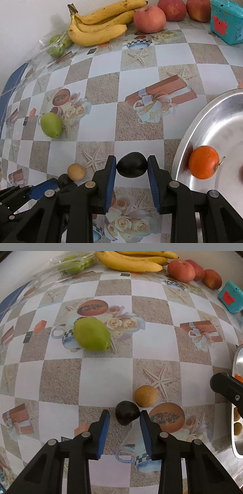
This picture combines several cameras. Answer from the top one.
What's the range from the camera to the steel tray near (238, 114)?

127 millimeters

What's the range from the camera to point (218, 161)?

106 millimeters

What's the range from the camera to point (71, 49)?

336 millimeters

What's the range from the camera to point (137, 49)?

235 millimeters

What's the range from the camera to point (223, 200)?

51 millimeters

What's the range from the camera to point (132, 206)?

142 millimeters

